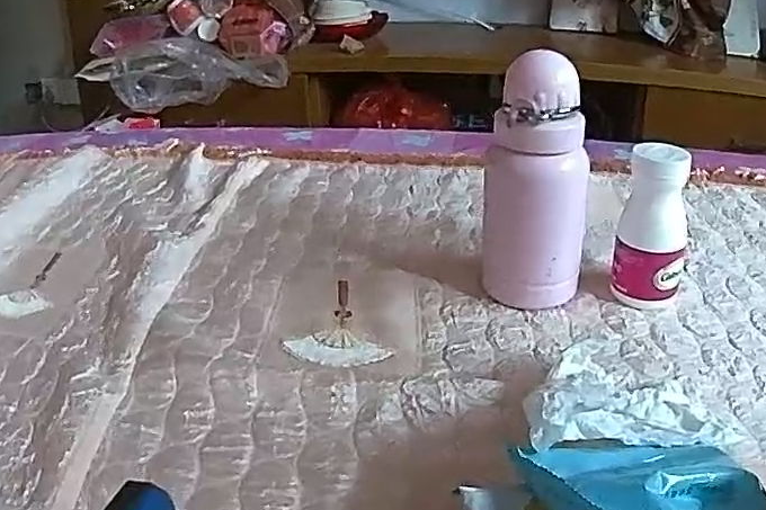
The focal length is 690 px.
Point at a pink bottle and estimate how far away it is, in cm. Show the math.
Pixel: (532, 184)
Endpoints: (531, 311), (544, 48)
Span in the image = sqrt((544 - 531)**2 + (311 - 48)**2) = 263 px
Real span ~ 17.3 cm
Distance from the camera = focal length * real span / span in the image = 690 * 17.3 / 263 = 45.4 cm
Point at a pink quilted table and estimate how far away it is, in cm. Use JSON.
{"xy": [197, 374], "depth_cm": 39.8}
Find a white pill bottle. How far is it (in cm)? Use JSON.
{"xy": [650, 226], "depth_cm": 44.3}
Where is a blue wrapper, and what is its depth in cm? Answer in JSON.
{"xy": [637, 486], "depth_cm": 25.4}
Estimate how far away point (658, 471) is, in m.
0.27
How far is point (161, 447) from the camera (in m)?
0.34
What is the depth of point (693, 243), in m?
0.56
